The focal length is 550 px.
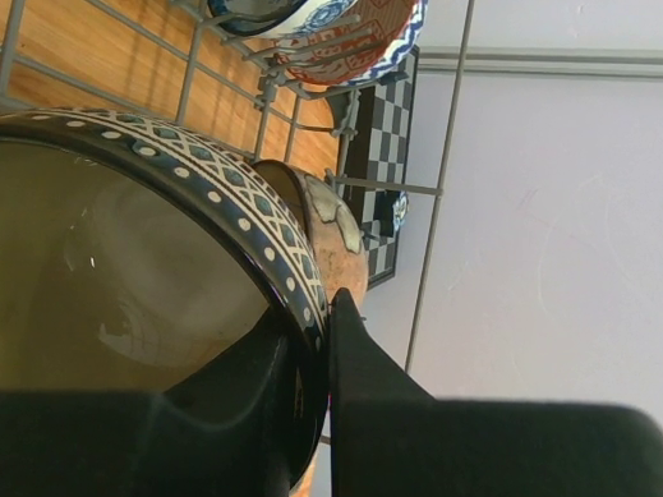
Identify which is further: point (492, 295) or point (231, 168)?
point (492, 295)

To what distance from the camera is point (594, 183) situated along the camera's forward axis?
2.352 feet

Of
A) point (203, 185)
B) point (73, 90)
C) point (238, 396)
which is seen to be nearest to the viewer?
point (238, 396)

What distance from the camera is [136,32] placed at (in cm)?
32.2

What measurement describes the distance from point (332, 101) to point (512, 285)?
0.348 metres

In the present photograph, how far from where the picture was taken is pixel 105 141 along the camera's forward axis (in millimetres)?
108

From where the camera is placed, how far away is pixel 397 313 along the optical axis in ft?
2.539

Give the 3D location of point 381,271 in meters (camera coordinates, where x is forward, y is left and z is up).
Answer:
(0.727, -0.066, -0.030)

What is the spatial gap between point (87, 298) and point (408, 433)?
15.1 cm

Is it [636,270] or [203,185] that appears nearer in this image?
[203,185]

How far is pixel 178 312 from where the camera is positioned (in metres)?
0.163

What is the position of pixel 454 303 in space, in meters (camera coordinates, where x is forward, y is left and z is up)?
(0.751, -0.167, -0.074)

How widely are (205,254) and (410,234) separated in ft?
2.140

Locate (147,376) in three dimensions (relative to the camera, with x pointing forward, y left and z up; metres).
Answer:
(0.167, 0.055, -0.038)

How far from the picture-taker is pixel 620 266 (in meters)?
0.690

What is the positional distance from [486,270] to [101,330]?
2.110ft

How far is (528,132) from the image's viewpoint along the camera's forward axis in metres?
0.758

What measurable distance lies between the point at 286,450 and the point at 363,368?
0.021 m

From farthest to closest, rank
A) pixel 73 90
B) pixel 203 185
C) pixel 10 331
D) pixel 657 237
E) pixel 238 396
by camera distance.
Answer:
1. pixel 657 237
2. pixel 73 90
3. pixel 10 331
4. pixel 203 185
5. pixel 238 396

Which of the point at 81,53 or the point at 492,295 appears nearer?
the point at 81,53

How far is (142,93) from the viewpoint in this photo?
0.334 meters

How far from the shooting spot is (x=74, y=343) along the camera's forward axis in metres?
0.165

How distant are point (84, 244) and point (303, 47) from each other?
11.83 inches
